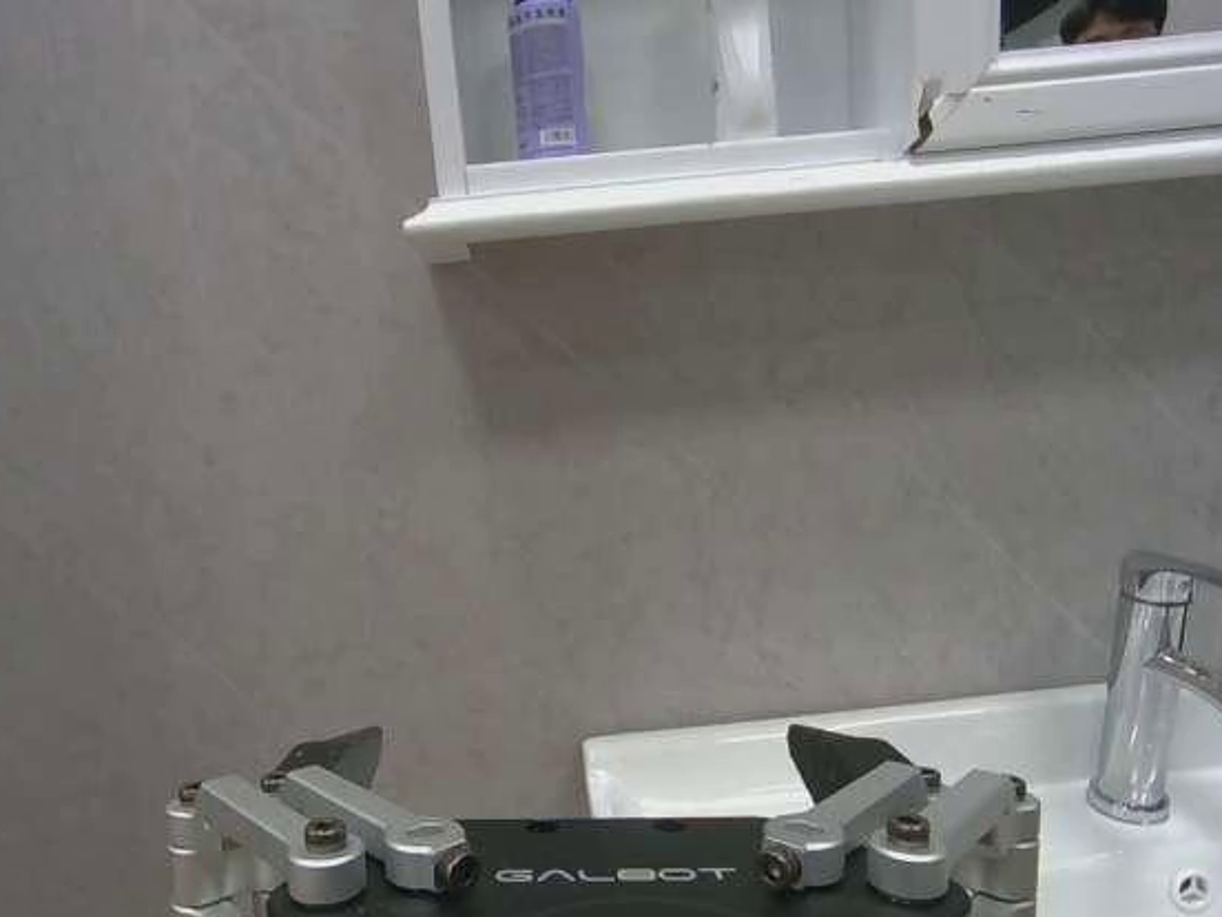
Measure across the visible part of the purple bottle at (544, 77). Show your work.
Actual size: about 4.1 cm
Opposite edges: (515, 80), (584, 75)
Apparent size = sqrt((584 - 515)^2 + (80 - 75)^2) = 69 px
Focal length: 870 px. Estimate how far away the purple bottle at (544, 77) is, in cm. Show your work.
Depth = focal length * actual size / apparent size = 870 * 4.1 / 69 = 51.7 cm
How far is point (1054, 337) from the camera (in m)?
0.634
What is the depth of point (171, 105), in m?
0.590
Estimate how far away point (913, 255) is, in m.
0.619
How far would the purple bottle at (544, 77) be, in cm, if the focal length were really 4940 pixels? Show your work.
Depth = focal length * actual size / apparent size = 4940 * 4.1 / 69 = 293.5 cm
